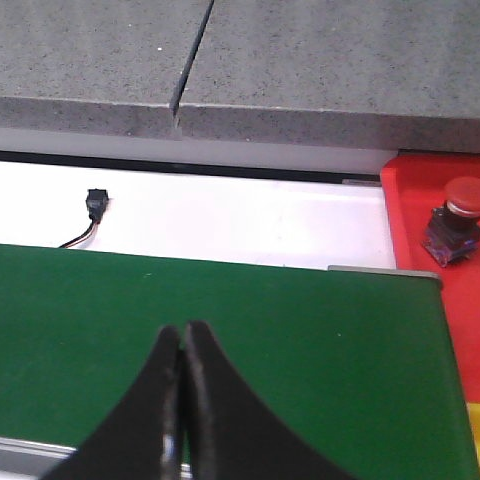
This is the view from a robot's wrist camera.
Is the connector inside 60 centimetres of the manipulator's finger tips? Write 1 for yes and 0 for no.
1
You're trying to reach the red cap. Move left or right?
Right
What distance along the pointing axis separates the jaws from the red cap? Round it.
28 centimetres
